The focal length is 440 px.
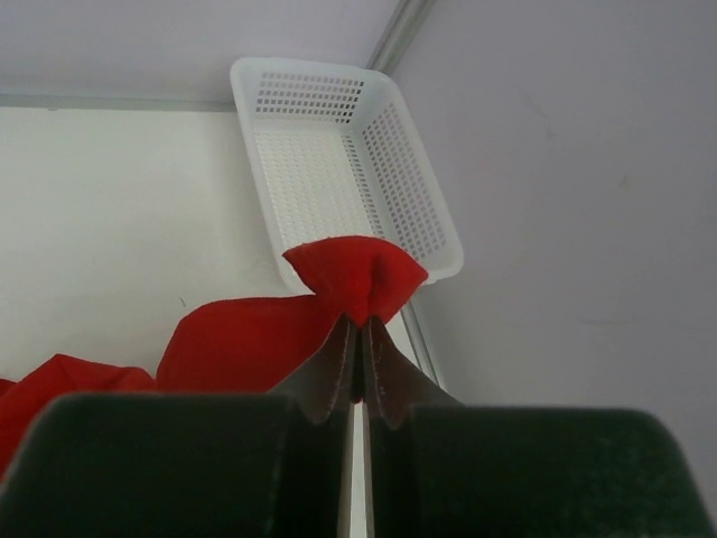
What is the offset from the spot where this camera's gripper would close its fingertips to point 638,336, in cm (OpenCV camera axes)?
(26.7, 4.1, 26.4)

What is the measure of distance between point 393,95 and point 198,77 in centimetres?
29.1

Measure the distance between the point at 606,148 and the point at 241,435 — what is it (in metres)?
0.48

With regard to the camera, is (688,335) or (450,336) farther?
(450,336)

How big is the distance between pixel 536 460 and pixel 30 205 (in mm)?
628

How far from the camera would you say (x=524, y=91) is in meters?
0.49

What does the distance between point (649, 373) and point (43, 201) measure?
0.68 m

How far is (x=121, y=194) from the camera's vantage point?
554 millimetres

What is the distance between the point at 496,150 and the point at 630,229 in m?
0.19

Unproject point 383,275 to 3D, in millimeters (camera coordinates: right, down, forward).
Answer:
(8, 0, 154)

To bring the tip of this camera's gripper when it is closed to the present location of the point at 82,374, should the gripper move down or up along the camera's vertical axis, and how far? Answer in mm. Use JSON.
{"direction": "down", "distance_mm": 81}

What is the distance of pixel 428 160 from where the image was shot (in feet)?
2.12

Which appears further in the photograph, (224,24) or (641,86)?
(224,24)

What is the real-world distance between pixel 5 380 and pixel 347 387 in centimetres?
48.0

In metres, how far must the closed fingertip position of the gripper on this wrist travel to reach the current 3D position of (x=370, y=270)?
0.02

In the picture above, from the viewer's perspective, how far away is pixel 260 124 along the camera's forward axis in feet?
2.21

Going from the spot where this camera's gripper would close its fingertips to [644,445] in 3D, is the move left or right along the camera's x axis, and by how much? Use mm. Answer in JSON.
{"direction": "right", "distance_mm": 22}

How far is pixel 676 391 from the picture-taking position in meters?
0.39

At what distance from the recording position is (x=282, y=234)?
61.9 cm

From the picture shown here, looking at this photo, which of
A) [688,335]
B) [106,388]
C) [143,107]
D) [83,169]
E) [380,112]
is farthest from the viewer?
[380,112]

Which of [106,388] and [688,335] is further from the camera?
[106,388]

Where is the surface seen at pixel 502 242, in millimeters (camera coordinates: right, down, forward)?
(178, -40, 545)

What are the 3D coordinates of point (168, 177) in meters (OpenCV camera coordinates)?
(-0.259, -0.132, 0.589)

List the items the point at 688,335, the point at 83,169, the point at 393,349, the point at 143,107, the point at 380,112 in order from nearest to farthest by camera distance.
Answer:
the point at 393,349 → the point at 688,335 → the point at 83,169 → the point at 143,107 → the point at 380,112

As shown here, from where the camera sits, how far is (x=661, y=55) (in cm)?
36.7

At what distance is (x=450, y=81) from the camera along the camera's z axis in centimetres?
58.8

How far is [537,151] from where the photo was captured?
19.07 inches
